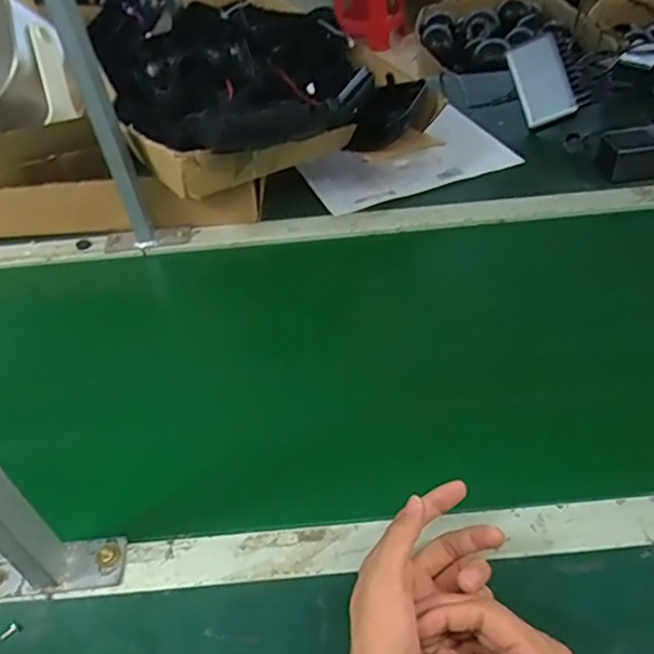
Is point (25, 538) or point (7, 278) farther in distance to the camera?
point (7, 278)

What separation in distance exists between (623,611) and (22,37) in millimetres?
825

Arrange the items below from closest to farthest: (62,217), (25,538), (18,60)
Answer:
1. (25,538)
2. (18,60)
3. (62,217)

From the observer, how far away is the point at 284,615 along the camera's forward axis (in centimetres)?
43.5

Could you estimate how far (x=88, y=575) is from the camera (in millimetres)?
467

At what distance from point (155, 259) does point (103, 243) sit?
0.068 metres

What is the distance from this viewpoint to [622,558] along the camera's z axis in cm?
44.7

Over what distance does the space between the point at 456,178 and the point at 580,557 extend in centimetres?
55.9

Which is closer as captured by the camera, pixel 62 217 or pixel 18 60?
pixel 18 60

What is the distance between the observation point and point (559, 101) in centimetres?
87.3

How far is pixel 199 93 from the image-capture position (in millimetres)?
720

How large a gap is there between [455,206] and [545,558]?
462mm

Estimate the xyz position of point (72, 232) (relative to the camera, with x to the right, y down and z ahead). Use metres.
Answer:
(-0.336, -0.125, 0.812)

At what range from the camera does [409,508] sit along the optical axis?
40.5cm

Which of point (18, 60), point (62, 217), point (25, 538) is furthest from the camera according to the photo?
point (62, 217)

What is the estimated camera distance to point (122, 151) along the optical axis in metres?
0.703

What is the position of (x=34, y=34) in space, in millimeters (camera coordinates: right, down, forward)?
(-342, -342, 720)

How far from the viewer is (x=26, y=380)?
0.751m

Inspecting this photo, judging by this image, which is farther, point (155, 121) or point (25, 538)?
point (155, 121)

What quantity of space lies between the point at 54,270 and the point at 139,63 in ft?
0.926

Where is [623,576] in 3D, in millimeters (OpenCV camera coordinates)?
(212, 179, 436)

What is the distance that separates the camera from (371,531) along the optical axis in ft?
1.557

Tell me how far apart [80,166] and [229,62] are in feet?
0.772
